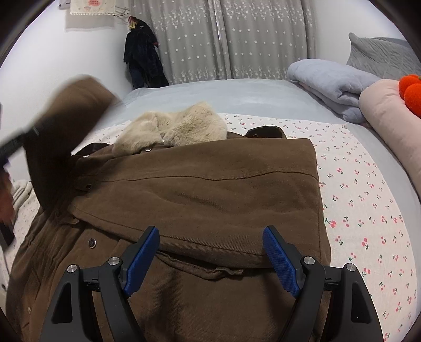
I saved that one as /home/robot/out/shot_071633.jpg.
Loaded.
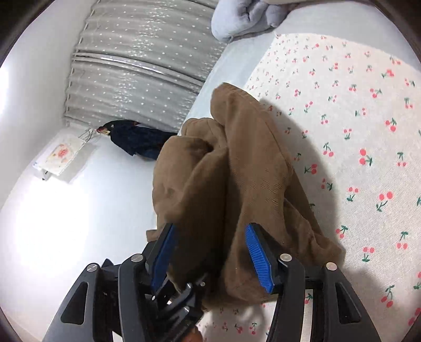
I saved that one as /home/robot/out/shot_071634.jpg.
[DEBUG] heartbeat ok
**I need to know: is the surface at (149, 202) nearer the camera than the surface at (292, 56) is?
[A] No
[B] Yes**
A

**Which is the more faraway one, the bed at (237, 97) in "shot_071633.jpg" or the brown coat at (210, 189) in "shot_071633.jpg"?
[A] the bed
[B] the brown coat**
A

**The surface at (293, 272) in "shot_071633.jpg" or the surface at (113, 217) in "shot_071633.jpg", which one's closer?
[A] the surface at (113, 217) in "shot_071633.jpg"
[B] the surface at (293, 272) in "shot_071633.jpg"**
B

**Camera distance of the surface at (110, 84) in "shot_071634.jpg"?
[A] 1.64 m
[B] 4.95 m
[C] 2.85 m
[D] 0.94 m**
A

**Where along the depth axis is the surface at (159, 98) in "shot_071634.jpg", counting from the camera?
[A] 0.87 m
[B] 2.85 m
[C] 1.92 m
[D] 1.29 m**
C

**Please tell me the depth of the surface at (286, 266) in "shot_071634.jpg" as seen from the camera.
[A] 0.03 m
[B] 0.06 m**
B

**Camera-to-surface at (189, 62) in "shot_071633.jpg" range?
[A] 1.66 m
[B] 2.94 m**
A

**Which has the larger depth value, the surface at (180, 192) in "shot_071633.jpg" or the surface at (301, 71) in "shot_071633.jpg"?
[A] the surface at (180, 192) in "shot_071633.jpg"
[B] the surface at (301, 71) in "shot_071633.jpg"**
B

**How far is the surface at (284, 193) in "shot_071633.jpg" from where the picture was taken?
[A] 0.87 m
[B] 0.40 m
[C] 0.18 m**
C

